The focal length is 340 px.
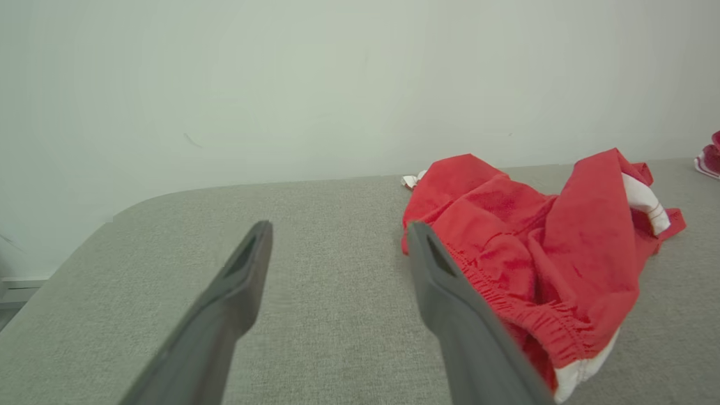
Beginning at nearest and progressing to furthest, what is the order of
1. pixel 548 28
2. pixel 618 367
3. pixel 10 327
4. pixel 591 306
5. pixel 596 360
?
pixel 596 360
pixel 591 306
pixel 618 367
pixel 10 327
pixel 548 28

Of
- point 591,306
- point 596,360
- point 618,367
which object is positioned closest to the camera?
point 596,360

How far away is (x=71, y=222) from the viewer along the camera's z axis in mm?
617

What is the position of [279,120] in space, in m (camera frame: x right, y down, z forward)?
(-0.138, -0.141, 0.571)

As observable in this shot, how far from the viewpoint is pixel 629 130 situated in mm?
646

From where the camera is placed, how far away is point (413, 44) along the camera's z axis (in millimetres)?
540

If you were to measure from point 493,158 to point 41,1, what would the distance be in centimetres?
77.6

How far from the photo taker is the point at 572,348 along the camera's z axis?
15.6 cm

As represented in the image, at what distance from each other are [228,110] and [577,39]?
0.58 metres

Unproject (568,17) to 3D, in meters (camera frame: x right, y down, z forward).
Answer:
(0.324, -0.289, 0.543)

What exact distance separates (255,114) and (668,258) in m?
0.56

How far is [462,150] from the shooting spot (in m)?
0.63

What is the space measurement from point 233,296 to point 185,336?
1.3 centimetres

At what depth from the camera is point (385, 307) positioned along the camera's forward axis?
24.9cm

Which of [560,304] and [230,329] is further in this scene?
[560,304]

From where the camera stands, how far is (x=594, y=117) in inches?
24.66

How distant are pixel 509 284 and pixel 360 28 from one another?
0.45 m

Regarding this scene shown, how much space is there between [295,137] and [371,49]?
0.620 feet

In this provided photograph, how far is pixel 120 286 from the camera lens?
0.28 m

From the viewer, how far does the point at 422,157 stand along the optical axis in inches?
24.80

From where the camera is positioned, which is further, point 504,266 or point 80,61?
point 80,61

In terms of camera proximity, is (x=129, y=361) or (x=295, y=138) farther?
(x=295, y=138)

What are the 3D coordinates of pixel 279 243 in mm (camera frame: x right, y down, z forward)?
(-78, 40, 321)
